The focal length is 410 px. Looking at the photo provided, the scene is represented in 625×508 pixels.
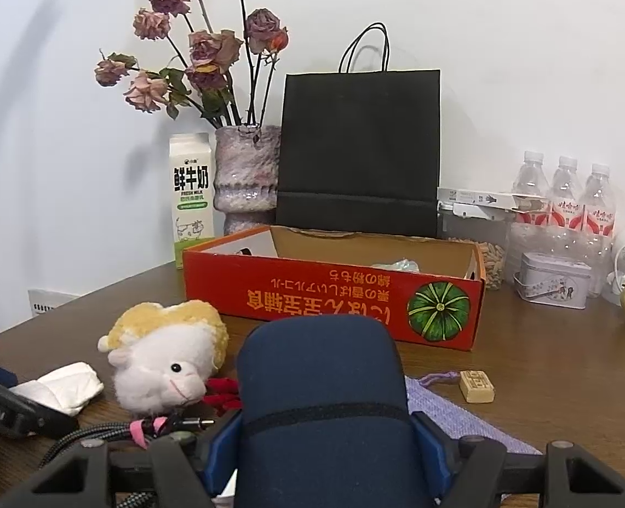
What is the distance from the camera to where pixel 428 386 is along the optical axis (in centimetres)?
29.4

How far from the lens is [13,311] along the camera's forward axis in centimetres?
119.0

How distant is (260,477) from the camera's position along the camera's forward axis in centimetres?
9.8

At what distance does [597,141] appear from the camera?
55.6 cm

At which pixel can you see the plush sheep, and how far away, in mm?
[162,354], 239 mm

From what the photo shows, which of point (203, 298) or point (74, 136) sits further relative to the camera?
point (74, 136)

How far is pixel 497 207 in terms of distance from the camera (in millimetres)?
525

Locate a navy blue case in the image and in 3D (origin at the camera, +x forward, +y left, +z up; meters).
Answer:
(321,397), at (0.115, -0.002, -0.042)

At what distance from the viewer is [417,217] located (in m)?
0.58

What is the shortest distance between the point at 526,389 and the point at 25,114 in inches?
56.18

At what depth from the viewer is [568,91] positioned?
0.56 meters

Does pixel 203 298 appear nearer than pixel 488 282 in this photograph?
Yes

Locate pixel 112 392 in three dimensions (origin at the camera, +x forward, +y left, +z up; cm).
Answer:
(27.8, 15.9, -10.2)

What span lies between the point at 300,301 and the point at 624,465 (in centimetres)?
32.5

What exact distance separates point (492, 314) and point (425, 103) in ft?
1.02

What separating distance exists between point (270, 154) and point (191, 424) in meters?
0.52

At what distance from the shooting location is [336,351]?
0.13m

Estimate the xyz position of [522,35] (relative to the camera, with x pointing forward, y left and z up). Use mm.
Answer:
(570, -353, 399)

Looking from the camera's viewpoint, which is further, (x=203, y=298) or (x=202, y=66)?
(x=202, y=66)
